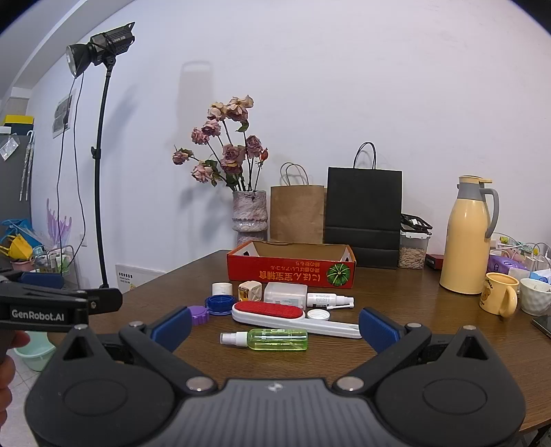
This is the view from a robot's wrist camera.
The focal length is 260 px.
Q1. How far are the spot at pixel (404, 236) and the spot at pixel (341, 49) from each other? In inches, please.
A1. 30.7 inches

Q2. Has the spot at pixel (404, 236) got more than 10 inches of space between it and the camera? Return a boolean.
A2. true

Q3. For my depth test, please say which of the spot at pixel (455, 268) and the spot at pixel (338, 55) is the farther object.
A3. the spot at pixel (338, 55)

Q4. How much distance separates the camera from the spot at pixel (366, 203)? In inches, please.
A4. 30.9 inches

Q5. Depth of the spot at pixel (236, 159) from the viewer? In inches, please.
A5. 30.9 inches

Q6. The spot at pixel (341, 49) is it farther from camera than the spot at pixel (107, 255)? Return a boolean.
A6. false

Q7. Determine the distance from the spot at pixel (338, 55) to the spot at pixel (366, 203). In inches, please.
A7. 24.7 inches

